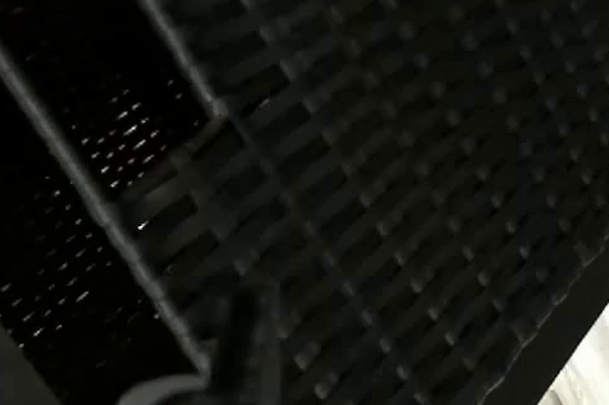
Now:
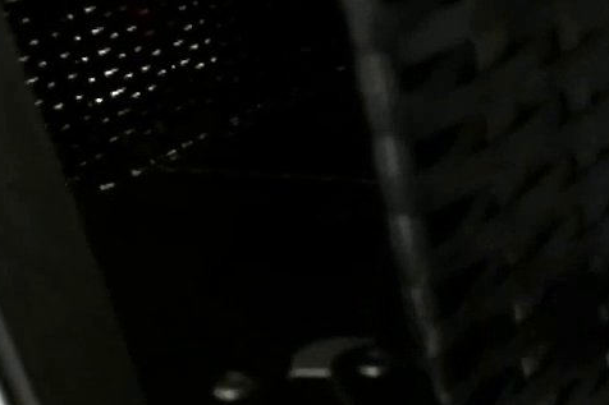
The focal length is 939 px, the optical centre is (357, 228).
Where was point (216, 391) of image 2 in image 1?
on the gripper
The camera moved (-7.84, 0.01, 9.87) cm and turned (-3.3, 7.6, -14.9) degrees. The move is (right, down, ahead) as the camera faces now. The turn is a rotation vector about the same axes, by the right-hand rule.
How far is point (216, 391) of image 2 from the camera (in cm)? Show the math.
In image 1: it moves with the camera, so can't triangulate
Depth ~ 11.7 cm
